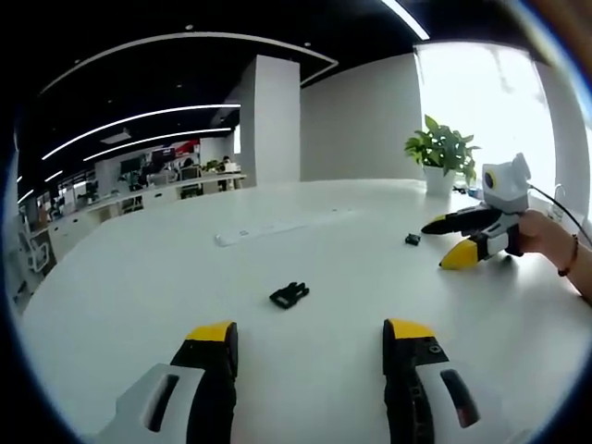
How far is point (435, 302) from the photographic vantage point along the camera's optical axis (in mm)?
128

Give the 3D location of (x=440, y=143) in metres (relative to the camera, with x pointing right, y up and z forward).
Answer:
(0.557, 0.359, 0.596)

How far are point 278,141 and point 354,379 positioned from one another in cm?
238.0

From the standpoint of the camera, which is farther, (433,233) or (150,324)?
(433,233)

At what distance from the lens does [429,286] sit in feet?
0.493

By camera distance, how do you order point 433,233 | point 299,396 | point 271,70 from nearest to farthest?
point 299,396 < point 433,233 < point 271,70

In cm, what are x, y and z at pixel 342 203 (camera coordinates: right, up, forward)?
(9.2, 6.6, 46.2)

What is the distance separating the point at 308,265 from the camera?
19.5 cm

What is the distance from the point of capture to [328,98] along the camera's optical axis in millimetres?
2594

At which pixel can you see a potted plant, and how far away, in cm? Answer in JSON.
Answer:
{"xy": [442, 153], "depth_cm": 58.2}

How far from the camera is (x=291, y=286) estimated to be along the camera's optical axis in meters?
0.155

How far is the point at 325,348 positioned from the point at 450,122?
240.5 centimetres

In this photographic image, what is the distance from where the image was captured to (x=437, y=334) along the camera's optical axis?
9.7 cm

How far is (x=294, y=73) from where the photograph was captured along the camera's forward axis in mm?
2033

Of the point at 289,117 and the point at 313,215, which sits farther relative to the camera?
the point at 289,117

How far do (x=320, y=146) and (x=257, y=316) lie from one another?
10.642 ft

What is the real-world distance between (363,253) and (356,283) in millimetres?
62

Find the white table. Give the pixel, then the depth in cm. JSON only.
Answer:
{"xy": [140, 277], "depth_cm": 15.1}

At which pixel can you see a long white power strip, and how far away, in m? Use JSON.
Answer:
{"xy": [277, 224], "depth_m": 0.316}

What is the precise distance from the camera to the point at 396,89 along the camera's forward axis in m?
1.739
